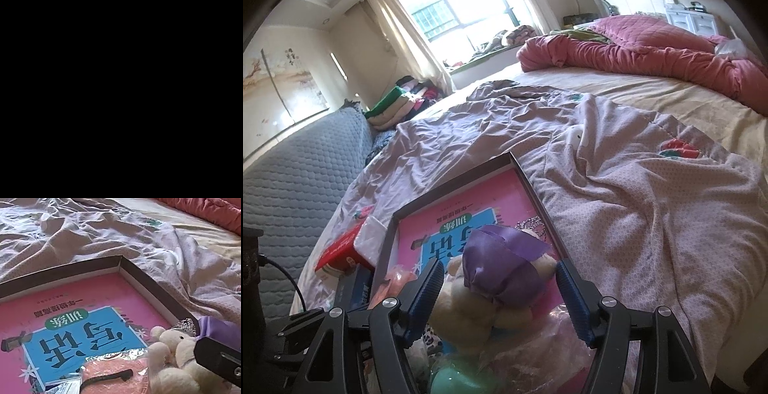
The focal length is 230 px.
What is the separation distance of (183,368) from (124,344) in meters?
0.09

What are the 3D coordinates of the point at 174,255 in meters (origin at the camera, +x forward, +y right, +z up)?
(0.402, 0.097, 0.078)

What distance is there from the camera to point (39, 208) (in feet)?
1.87

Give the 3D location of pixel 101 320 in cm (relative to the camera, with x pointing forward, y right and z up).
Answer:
(25.2, -2.2, -2.7)

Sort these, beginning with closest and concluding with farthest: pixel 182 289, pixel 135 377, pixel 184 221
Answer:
pixel 135 377 < pixel 182 289 < pixel 184 221

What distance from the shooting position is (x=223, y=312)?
0.956ft

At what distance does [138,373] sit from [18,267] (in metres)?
0.25

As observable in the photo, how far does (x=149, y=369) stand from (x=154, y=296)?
172 millimetres

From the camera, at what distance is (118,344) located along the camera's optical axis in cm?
22.7

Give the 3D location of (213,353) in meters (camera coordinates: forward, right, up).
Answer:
(0.123, 0.056, -0.031)

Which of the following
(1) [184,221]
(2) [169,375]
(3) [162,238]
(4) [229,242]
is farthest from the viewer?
(1) [184,221]

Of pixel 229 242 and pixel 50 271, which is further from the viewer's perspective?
pixel 229 242

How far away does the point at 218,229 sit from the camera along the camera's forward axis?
2.169 ft

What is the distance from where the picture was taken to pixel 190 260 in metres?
0.39

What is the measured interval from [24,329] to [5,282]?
65 millimetres

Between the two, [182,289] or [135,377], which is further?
[182,289]

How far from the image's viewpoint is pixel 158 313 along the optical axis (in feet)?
0.91

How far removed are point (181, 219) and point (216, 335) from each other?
0.59 meters

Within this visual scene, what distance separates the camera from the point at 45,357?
202 millimetres

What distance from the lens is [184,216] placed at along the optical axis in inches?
28.17

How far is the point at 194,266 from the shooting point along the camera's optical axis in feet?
1.25

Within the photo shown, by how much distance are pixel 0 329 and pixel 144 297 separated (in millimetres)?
181
